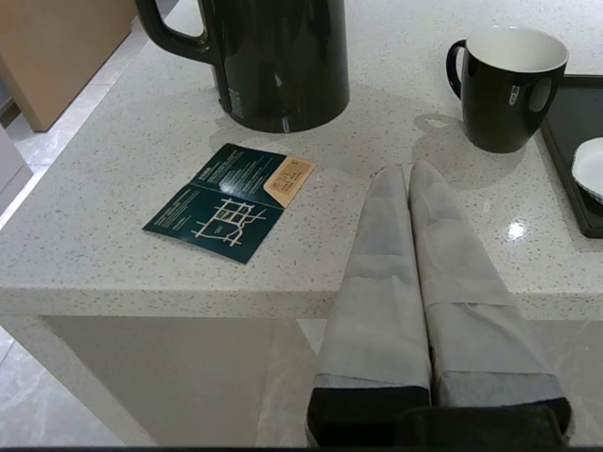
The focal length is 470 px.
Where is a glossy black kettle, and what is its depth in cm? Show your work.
Position in the image: (270, 43)
Edges: (148, 35), (344, 35)
Size in the image = 344 − 148 = 196 px
Physical size ≈ 18.2 cm
Depth = focal length × physical size ÷ size in the image = 470 × 18.2 ÷ 196 = 43.6 cm
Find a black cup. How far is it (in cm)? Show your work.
Position in the image: (516, 57)
Edges: (474, 143), (519, 27)
Size in the image = √((519 − 474)² + (143 − 27)²) = 124 px
Physical size ≈ 11.9 cm
Depth = focal length × physical size ÷ size in the image = 470 × 11.9 ÷ 124 = 45.1 cm
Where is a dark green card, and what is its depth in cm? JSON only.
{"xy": [221, 214], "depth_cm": 40.2}
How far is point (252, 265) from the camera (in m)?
0.365
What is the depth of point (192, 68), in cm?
58.7
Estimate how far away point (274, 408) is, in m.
1.111
